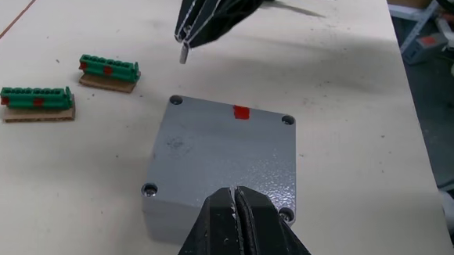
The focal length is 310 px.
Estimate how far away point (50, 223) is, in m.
0.19
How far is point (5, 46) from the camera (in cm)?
27.3
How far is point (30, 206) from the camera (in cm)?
19.4
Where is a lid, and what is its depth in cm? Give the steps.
Position in the image: (223, 153)
Endpoints: (154, 146), (295, 169)
Size in the image = √((295 - 154)² + (169 - 146)²) = 143 px
Physical size ≈ 7.5 cm
Distance from the camera = focal length × physical size / size in the image = 310 × 7.5 / 143 = 16.3 cm
